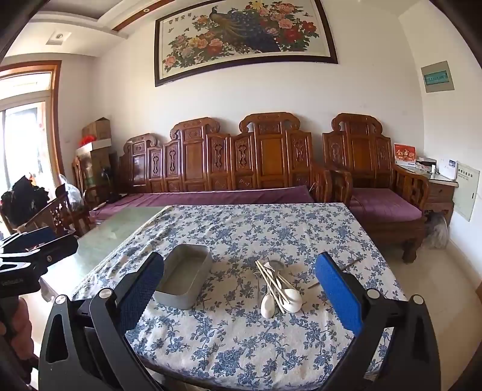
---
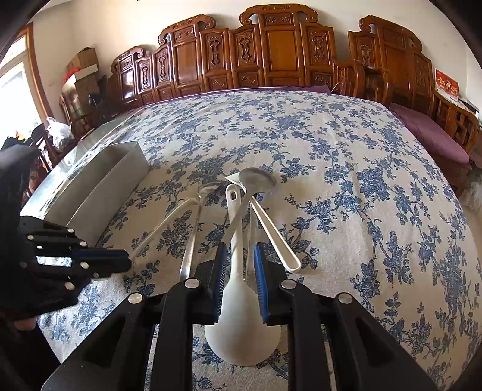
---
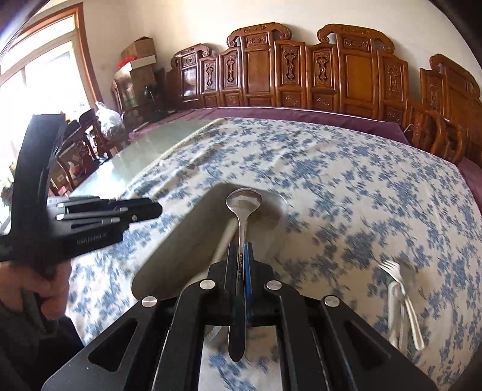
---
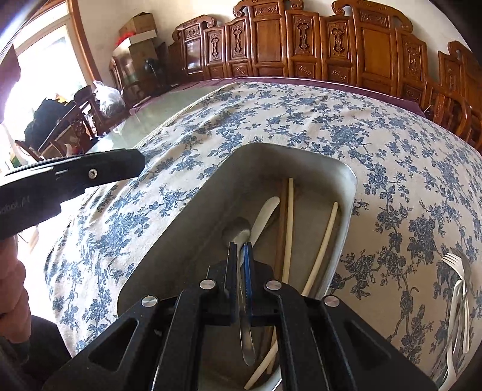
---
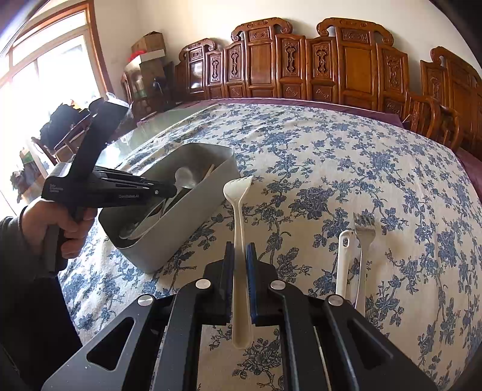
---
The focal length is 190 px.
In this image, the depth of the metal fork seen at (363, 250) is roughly 165 mm.
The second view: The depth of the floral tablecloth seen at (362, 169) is 216 mm.
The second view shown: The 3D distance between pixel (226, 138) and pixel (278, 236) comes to 220 mm.
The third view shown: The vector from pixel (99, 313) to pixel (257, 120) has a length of 714 mm.
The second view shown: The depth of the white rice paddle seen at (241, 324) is 104 mm.
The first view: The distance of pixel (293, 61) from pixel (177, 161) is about 1430 mm.
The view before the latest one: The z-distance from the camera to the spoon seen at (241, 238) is 171 mm.
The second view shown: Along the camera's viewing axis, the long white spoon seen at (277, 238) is 162 mm out.
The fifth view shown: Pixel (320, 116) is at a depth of 460 mm.
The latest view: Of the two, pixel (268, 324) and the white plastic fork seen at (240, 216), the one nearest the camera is pixel (268, 324).
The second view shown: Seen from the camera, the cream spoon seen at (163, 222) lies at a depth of 201 mm.
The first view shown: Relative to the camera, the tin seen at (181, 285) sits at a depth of 453 mm.
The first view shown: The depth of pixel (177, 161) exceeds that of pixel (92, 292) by 1300 mm.
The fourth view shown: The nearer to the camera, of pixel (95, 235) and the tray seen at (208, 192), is the tray seen at (208, 192).
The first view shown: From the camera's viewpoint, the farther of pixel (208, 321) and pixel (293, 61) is pixel (293, 61).
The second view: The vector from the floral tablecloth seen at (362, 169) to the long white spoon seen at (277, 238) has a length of 167 mm.
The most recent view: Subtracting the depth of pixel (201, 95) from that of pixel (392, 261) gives -1400 mm.
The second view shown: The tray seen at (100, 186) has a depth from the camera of 192 mm.
